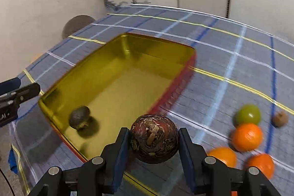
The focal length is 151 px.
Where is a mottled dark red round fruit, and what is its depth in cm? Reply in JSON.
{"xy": [153, 138], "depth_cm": 10.1}
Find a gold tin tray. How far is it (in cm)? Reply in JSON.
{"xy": [105, 60], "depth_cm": 30.6}
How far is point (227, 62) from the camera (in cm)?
28.9
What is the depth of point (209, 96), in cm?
23.3
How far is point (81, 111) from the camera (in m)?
0.203
